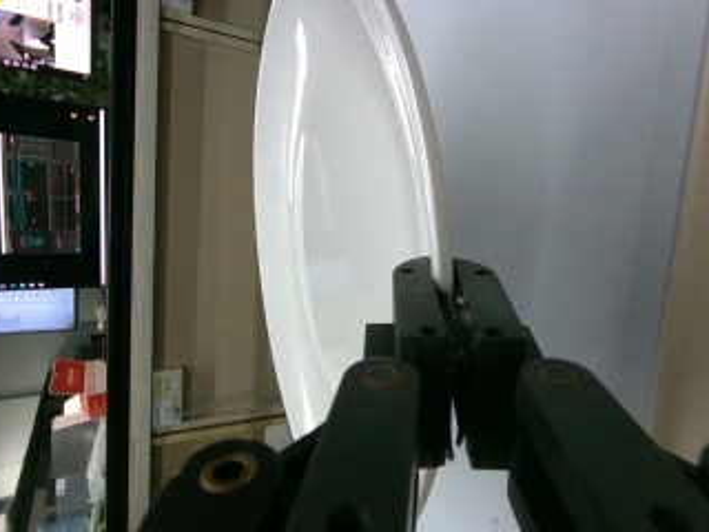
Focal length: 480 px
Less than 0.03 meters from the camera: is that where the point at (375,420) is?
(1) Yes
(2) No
(2) No
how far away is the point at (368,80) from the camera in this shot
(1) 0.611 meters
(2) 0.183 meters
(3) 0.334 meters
(2) 0.183 meters
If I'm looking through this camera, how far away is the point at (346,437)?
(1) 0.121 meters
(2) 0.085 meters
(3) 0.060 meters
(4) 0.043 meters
(3) 0.060 meters
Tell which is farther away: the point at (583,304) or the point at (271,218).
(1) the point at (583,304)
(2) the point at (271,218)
(2) the point at (271,218)
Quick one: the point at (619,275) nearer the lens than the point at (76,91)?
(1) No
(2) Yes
(2) Yes
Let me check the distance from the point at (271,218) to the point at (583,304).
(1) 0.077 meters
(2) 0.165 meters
(2) 0.165 meters
